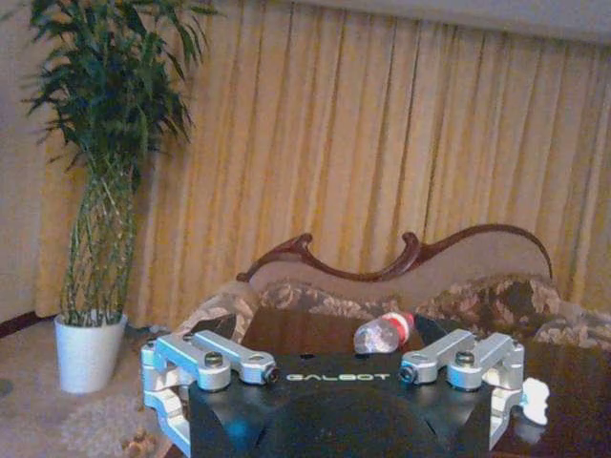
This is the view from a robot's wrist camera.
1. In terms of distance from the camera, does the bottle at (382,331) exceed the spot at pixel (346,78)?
no
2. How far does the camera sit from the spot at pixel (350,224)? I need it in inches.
100.5 in
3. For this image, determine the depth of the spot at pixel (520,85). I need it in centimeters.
251.8 cm
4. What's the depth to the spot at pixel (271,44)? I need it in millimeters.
2466 mm
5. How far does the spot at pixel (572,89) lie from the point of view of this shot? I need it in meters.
2.524 m
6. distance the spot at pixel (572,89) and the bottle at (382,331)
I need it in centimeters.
277.6 cm
